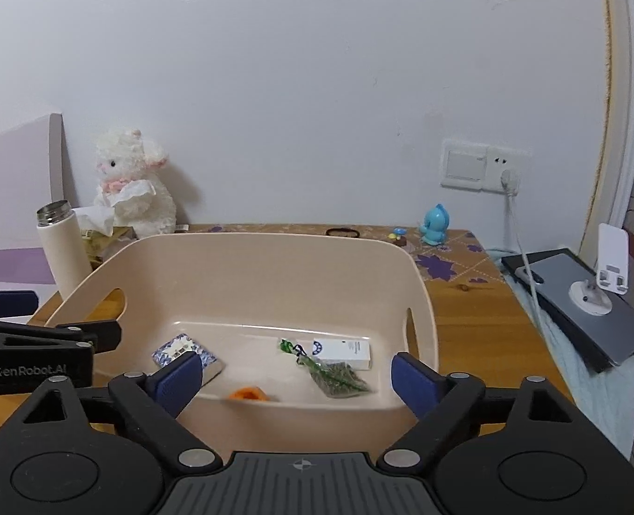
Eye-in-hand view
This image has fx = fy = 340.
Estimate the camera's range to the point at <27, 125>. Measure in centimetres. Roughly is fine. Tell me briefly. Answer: The point at <27, 125> has a depth from the camera of 54 cm.
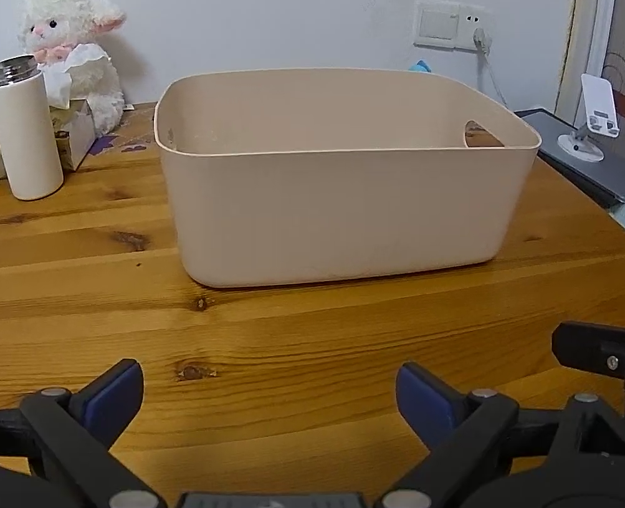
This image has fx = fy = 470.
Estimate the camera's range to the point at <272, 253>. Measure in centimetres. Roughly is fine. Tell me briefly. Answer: The point at <272, 253> has a depth from the camera of 32 cm.
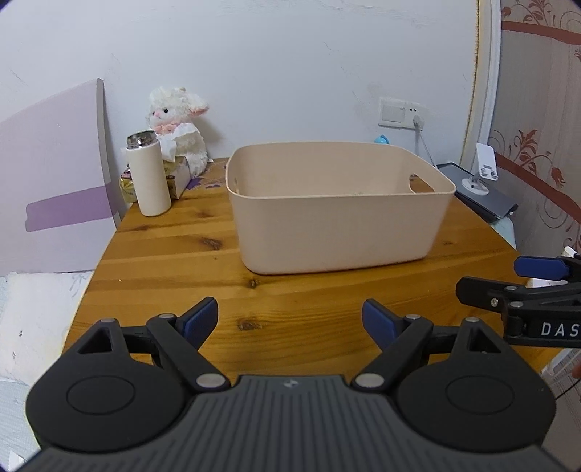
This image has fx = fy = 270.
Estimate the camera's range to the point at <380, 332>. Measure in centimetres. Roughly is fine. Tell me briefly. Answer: The point at <380, 332> has a depth from the camera of 12 cm.
